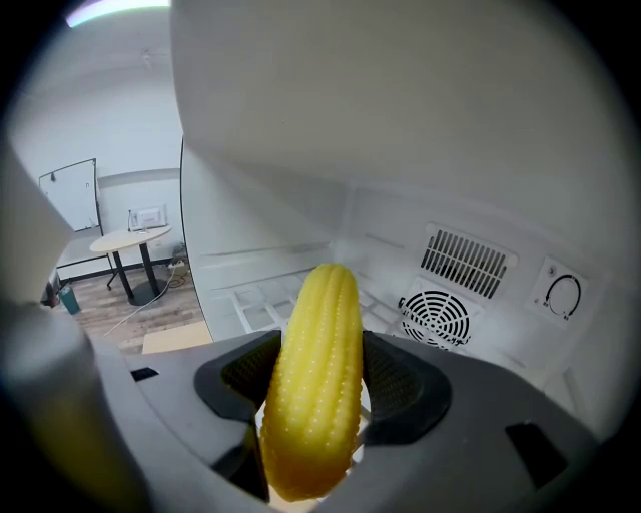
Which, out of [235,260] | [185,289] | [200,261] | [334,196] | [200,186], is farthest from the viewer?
[185,289]

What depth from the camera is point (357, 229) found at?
22.3 cm

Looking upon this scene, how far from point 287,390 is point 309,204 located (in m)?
0.186

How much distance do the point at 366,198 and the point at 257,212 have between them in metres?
0.146

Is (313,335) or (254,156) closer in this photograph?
(313,335)

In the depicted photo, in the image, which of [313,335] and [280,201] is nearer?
[313,335]

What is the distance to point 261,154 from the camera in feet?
0.380

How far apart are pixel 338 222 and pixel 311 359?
197 millimetres

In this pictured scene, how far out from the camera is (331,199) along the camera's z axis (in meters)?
0.207

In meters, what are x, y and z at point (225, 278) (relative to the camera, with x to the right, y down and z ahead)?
(-0.107, 0.025, 0.151)

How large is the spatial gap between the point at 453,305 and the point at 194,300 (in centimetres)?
205.5

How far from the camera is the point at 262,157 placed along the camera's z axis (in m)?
0.120

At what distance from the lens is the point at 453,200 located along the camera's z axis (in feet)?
0.399

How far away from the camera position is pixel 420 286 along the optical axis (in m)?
0.160

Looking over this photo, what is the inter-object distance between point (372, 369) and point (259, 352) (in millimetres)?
63

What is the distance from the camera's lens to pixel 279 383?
6.5 cm

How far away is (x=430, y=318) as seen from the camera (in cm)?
14.7

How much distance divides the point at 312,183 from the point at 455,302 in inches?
8.44

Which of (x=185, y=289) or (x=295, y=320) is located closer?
(x=295, y=320)

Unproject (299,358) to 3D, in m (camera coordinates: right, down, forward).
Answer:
(-0.012, 0.055, 0.073)

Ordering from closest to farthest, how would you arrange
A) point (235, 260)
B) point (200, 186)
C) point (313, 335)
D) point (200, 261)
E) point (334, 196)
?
point (313, 335), point (200, 186), point (200, 261), point (235, 260), point (334, 196)

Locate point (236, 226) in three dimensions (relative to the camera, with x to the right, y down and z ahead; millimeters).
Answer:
(-86, -30, 141)

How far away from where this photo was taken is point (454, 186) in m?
0.113
